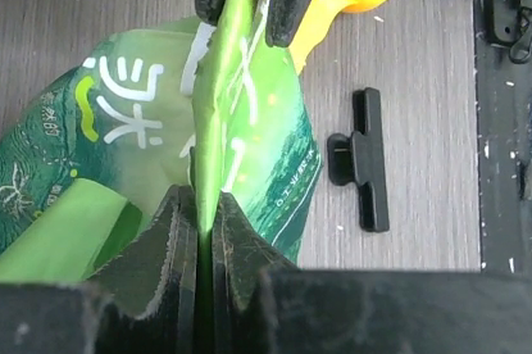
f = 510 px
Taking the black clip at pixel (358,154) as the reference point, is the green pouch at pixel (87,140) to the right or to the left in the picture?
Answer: left
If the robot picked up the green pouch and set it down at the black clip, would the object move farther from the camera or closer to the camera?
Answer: farther
